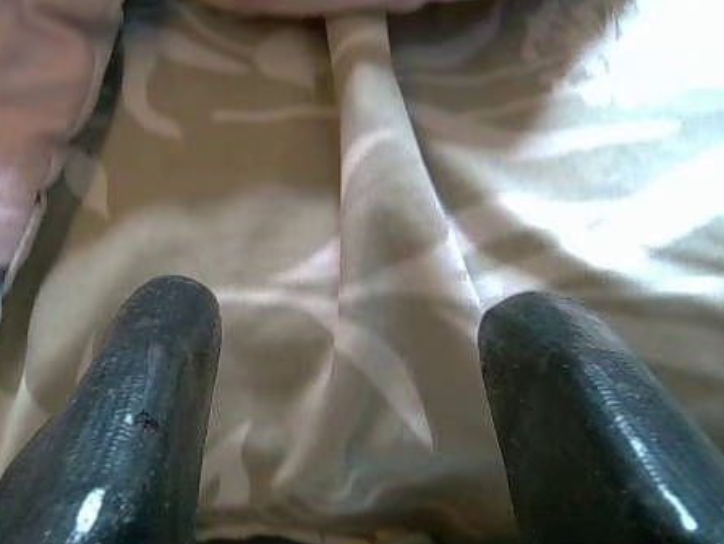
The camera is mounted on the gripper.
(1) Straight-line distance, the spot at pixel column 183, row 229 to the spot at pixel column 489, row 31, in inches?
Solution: Close to 5.1 in.
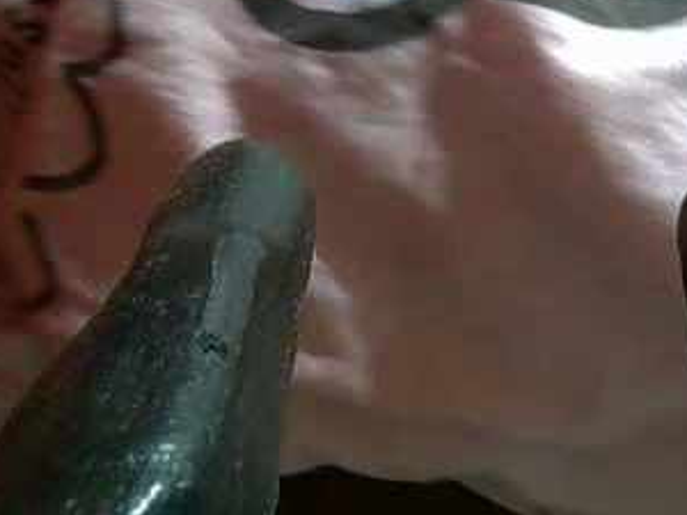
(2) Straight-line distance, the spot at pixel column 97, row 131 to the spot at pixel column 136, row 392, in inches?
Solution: Close to 6.9 in.
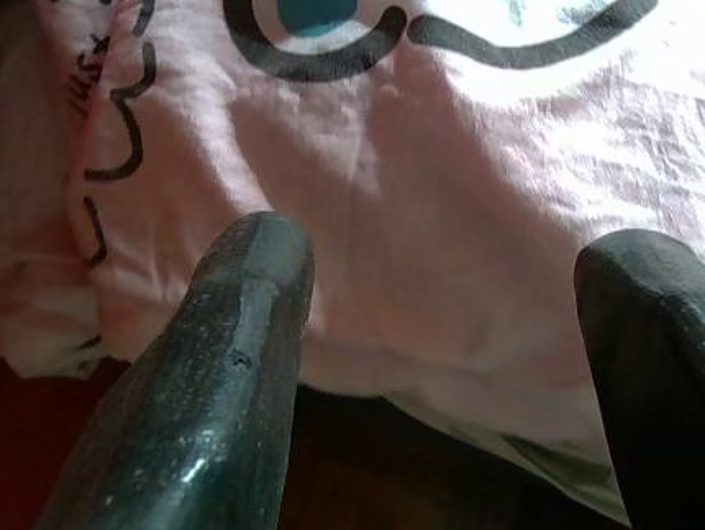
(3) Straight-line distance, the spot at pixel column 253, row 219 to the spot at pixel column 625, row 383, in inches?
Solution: Close to 2.3 in.
